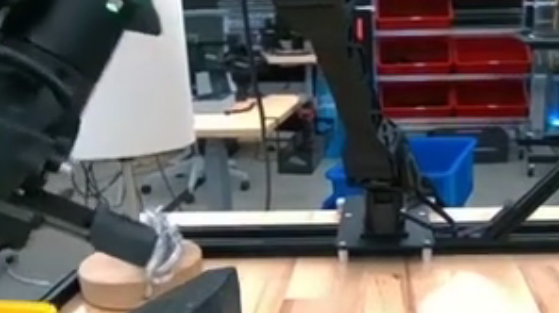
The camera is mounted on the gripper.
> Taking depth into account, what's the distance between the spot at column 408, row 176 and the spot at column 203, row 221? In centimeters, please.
around 32.7 cm
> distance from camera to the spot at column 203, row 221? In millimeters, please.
around 923 mm
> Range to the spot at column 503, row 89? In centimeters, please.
around 400.7 cm
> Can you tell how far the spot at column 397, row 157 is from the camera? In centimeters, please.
around 73.9 cm
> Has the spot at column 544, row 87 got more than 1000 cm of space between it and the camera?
no
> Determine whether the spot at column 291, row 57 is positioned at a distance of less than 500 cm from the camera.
yes
